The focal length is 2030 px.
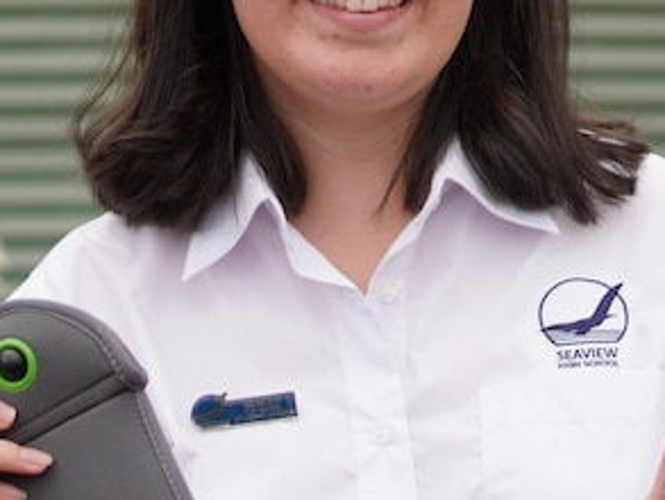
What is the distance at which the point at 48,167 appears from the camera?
5.96 metres

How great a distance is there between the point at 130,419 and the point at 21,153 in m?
4.34

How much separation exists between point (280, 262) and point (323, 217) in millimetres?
80

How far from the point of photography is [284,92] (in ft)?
6.68

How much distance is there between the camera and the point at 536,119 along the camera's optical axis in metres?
2.04

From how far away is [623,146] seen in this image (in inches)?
79.5

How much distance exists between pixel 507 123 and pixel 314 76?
23 centimetres

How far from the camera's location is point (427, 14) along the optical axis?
192 centimetres

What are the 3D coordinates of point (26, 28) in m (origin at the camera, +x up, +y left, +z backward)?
(0.65, 0.89, -5.93)

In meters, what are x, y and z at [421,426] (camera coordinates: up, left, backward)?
(-0.16, -0.08, -1.87)

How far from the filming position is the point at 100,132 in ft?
6.80

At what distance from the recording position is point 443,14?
1.92 meters

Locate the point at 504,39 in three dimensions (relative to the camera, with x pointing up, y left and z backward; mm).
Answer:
(219, -180, -2109)

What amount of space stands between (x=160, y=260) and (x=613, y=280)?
17.1 inches

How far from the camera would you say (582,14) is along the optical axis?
605cm

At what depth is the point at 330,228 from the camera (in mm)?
1991

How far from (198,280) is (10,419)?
1.01 feet
